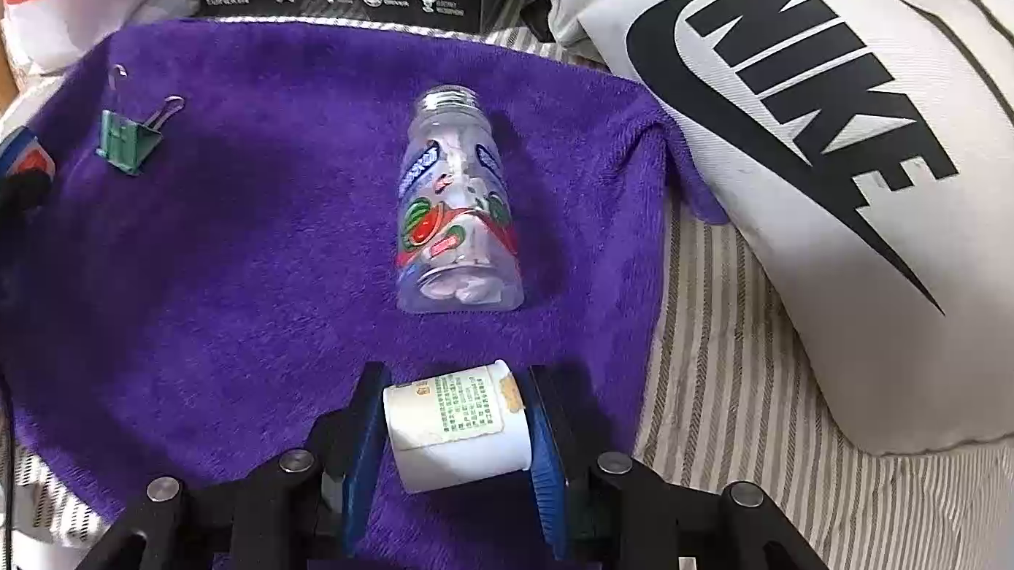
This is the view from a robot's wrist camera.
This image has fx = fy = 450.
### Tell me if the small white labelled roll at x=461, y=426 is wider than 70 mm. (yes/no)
no

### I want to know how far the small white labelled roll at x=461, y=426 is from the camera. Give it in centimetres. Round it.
Depth: 10 cm.

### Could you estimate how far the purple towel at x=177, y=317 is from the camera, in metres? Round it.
0.15 m or so.

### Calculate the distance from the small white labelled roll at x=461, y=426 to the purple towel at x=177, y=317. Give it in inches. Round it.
That's roughly 5 in.

